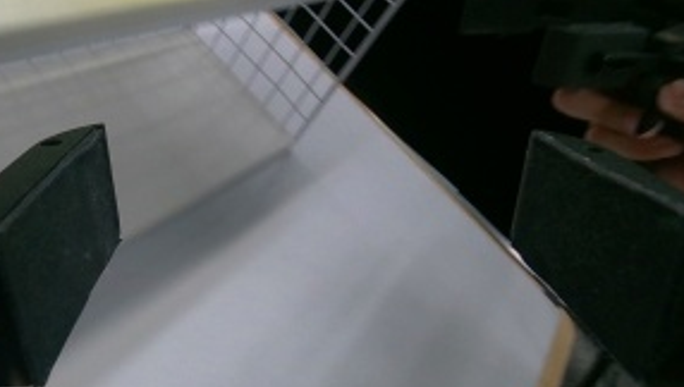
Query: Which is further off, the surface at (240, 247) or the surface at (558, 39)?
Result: The surface at (240, 247)
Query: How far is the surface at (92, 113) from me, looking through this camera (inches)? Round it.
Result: Approx. 14 inches
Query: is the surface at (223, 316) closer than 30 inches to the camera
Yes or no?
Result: Yes
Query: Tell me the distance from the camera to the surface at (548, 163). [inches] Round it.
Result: Approx. 4 inches
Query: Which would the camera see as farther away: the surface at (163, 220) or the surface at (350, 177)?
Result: The surface at (350, 177)
